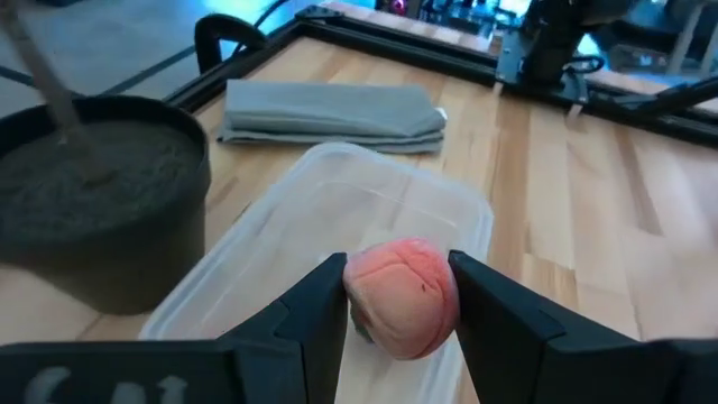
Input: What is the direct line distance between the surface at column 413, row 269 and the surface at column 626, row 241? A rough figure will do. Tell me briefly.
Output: Roughly 34cm.
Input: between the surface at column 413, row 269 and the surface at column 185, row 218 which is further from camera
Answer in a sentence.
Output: The more distant is the surface at column 185, row 218.
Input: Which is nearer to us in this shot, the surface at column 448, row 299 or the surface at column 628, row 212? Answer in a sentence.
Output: The surface at column 448, row 299 is nearer.
